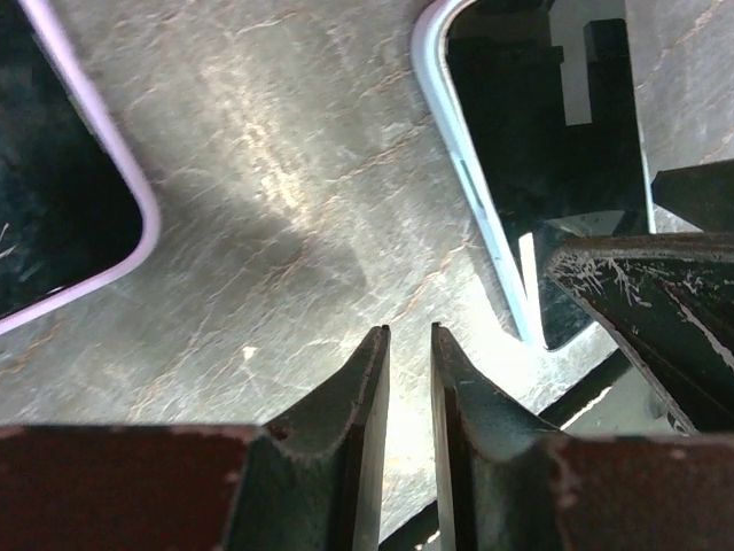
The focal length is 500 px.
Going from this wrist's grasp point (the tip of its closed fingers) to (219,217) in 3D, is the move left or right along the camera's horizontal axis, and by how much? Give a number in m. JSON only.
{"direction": "left", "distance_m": 0.052}

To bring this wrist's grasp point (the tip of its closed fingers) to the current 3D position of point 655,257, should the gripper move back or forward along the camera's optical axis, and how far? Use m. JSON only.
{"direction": "back", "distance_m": 0.021}

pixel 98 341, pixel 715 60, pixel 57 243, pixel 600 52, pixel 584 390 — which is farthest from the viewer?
pixel 584 390

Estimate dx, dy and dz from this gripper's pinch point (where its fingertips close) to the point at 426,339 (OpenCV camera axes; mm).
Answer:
(10, 5, 40)

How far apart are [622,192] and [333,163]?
0.129m

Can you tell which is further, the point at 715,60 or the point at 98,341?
the point at 715,60

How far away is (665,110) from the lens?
20.8 cm

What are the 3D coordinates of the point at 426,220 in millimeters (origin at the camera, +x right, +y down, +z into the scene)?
(20, -19, 168)

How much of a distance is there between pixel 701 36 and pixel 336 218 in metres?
0.184

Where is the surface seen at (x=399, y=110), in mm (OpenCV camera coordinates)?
(10, -49, 148)

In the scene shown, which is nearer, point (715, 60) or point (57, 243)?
point (57, 243)

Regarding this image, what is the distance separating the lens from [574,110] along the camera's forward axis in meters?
0.173

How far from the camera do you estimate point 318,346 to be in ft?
0.544

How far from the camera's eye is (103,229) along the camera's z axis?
0.113 meters

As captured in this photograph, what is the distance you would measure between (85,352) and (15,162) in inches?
2.04

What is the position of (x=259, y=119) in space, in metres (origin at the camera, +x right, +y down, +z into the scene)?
(-0.027, -0.040, 0.131)

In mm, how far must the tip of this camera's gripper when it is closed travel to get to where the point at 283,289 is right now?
41

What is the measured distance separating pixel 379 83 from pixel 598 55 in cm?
8.9

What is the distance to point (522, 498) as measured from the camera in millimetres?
41

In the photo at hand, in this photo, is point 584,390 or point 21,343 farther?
point 584,390

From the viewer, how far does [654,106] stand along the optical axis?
0.203 metres

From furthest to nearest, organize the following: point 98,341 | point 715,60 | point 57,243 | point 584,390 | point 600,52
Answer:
point 584,390, point 715,60, point 600,52, point 98,341, point 57,243

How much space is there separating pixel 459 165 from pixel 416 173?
0.015 metres

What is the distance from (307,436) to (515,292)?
5.52 inches

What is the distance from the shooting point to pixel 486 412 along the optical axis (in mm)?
82

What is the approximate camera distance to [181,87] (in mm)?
121

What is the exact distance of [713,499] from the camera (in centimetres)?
2.9
